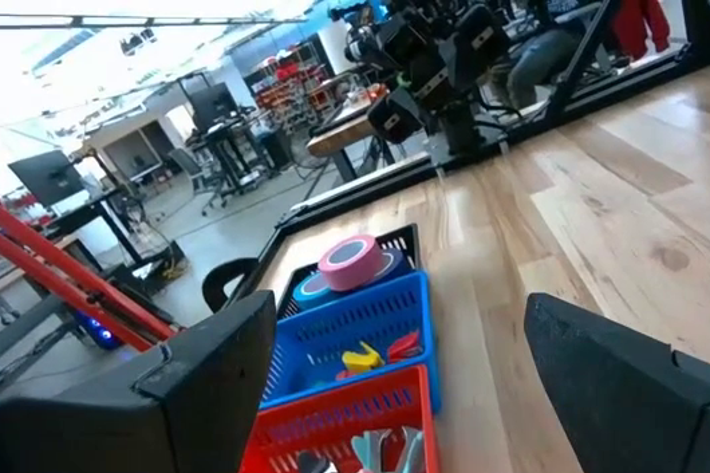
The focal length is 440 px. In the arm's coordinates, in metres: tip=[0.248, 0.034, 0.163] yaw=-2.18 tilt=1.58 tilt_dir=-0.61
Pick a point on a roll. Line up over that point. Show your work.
Roll: pixel (352, 261)
Going straight down, the gripper lands: below the picture
Gap right in the picture ~ -0.062 m
Gap up in the picture ~ 0.277 m
Picture right, in the arm's axes = (cos(yaw), sin(yaw)) = (cos(-2.18), sin(-2.18)) = (-0.572, -0.820)
Picture up, in the arm's axes = (-sin(yaw), cos(yaw)) = (0.820, -0.572)
Move = gap right * picture right + gap up * picture up = -0.062 * (-0.572, -0.820) + 0.277 * (0.820, -0.572) = (0.263, -0.108) m
Goal = tip + move = (0.248, 0.034) + (0.263, -0.108) = (0.511, -0.074) m
Distance to move = sqrt(0.263**2 + (-0.108)**2) = 0.284 m
Lined up already (within 0.02 m)? 0.284 >= 0.02, so no
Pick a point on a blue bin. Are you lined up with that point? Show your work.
Blue bin: pixel (379, 314)
Going straight down, the gripper lands: below the picture
Gap right in the picture ~ -0.057 m
Gap up in the picture ~ 0.252 m
Picture right, in the arm's axes = (cos(yaw), sin(yaw)) = (cos(-2.18), sin(-2.18)) = (-0.572, -0.820)
Picture up, in the arm's axes = (-sin(yaw), cos(yaw)) = (0.820, -0.572)
Move = gap right * picture right + gap up * picture up = -0.057 * (-0.572, -0.820) + 0.252 * (0.820, -0.572) = (0.239, -0.097) m
Goal = tip + move = (0.248, 0.034) + (0.239, -0.097) = (0.487, -0.063) m
Distance to move = sqrt(0.239**2 + (-0.097)**2) = 0.258 m
Lined up (within 0.02 m)? 0.258 >= 0.02, so no
